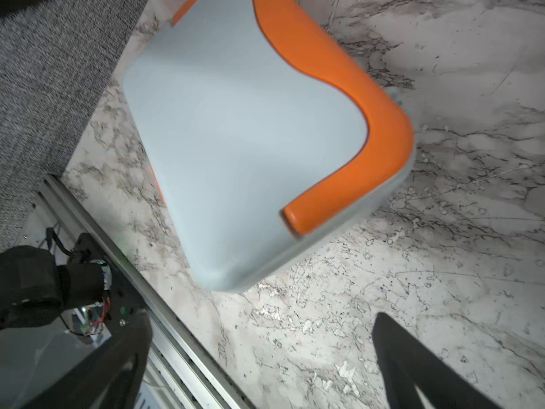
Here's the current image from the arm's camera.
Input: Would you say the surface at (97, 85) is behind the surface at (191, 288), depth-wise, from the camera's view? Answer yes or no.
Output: yes
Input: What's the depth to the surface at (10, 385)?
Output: about 0.435 m
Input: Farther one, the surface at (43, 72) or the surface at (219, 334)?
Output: the surface at (43, 72)
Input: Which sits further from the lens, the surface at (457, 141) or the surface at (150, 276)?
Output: the surface at (150, 276)
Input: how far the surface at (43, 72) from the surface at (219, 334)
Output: about 0.585 m
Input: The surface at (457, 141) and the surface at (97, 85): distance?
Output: about 0.698 m
